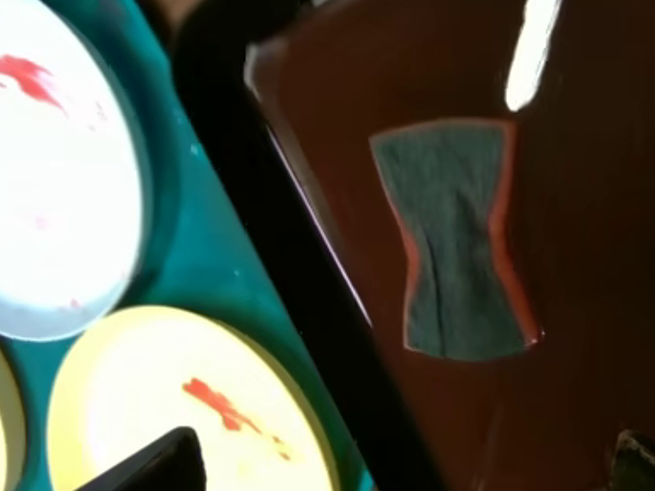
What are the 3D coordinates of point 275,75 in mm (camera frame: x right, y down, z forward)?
(-22, -75, 251)

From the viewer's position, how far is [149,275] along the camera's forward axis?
0.998ft

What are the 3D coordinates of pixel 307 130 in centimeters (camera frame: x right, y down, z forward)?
(-0.8, -5.1, 24.9)

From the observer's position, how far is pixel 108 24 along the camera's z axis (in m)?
0.284

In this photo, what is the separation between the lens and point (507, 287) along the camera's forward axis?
204mm

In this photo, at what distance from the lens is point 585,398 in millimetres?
214

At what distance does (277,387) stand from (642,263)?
17.1 centimetres

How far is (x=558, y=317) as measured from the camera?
0.702 ft

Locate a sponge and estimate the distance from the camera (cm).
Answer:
[457,244], 20.3 cm

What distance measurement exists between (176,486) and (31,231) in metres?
0.282

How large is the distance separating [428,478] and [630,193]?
0.501 ft

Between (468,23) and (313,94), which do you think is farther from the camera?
(313,94)

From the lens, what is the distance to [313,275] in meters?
0.247

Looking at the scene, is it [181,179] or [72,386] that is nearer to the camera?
[181,179]

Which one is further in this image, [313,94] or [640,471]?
[313,94]

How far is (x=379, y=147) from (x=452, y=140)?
2.8 cm

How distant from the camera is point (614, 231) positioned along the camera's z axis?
19.9cm

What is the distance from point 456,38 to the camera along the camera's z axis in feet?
0.701
